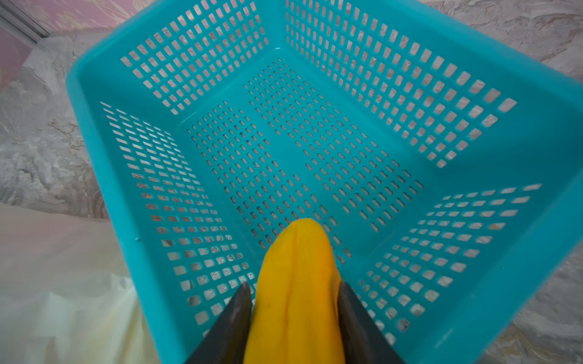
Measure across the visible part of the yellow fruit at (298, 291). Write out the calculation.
Actual span ≈ 3.5 cm
Opposite edges: (257, 291), (338, 291)
Span in pixels = 338 − 257 = 81 px
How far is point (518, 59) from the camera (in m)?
0.12
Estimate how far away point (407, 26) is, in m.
0.16
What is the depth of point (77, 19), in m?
0.44
